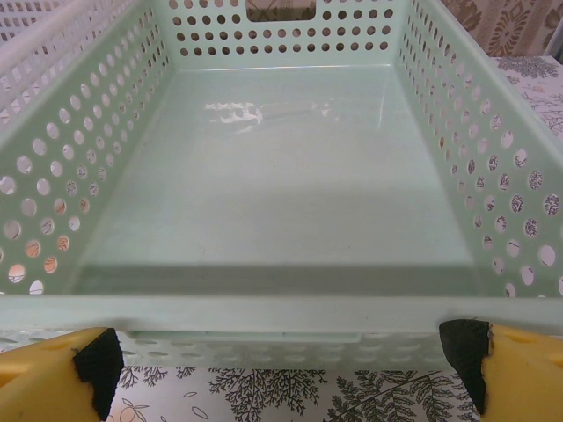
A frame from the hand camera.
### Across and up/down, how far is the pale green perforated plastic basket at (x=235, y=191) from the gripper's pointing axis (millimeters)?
Go 35 millimeters to the left and 20 millimeters down.

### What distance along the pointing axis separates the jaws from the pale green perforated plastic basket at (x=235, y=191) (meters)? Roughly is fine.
0.16 meters from the fingertips.

